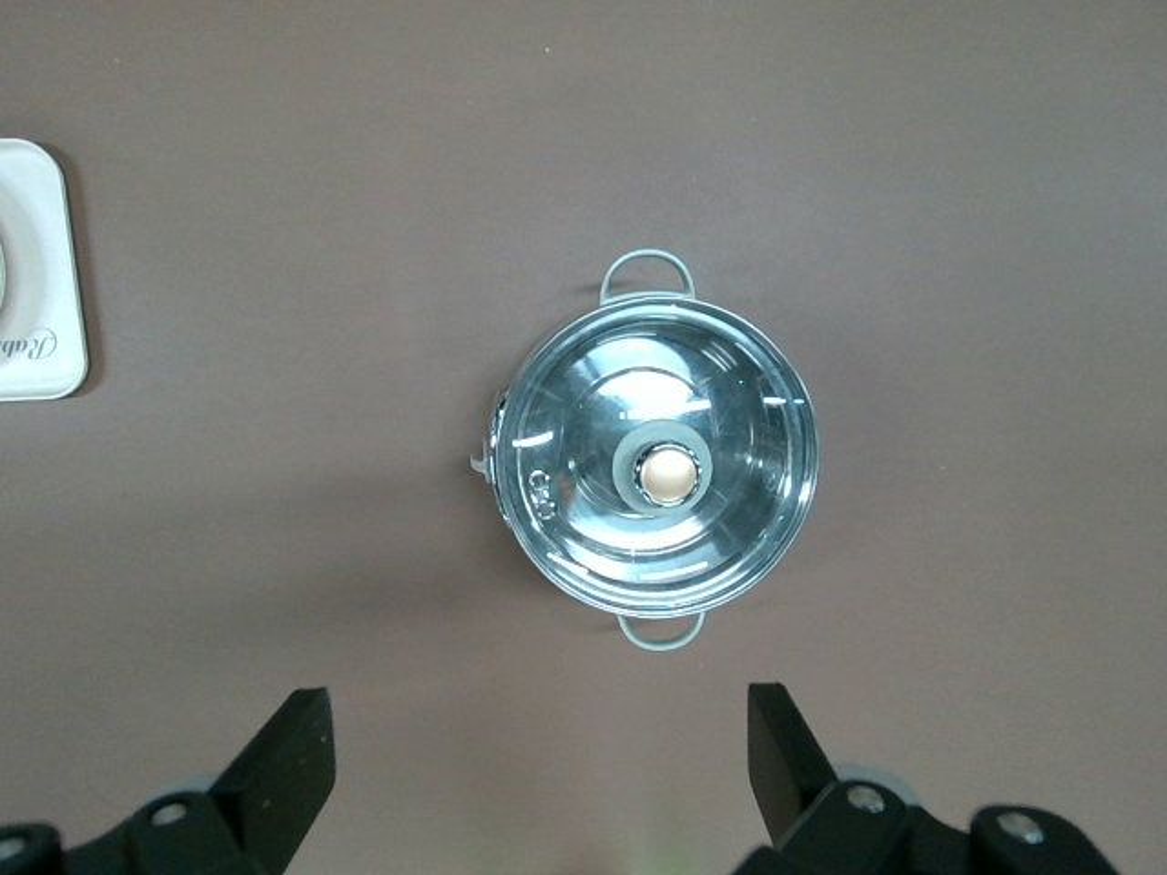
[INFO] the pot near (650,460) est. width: 0.246 metres
